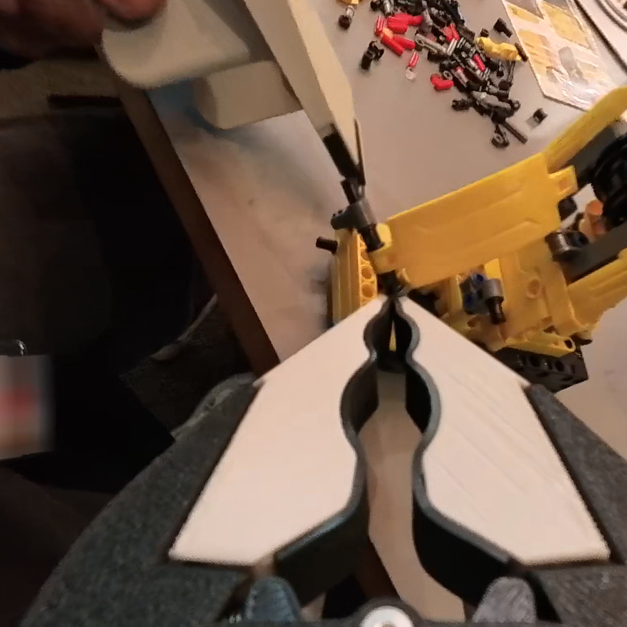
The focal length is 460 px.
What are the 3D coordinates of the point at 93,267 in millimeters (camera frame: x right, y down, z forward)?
(-126, -26, 305)

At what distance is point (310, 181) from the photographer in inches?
8.92

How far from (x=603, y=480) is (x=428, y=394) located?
3.8 cm

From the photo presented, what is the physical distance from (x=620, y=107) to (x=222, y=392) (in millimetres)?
805

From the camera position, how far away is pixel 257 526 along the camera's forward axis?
6.9 centimetres

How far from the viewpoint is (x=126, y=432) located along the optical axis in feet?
0.94

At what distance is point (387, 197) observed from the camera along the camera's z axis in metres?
0.24

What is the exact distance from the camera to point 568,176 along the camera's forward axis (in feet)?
0.41

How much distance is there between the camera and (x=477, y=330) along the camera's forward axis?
0.15 m

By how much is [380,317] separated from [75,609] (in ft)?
0.28

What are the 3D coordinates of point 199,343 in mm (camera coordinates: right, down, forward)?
(-212, 64, 961)

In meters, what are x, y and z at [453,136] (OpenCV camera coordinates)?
(0.089, -0.111, 0.284)

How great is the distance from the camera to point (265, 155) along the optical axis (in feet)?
0.74

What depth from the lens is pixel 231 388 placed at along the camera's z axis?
868 millimetres

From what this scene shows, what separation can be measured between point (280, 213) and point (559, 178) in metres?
0.12

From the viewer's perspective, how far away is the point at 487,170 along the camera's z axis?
0.28 m
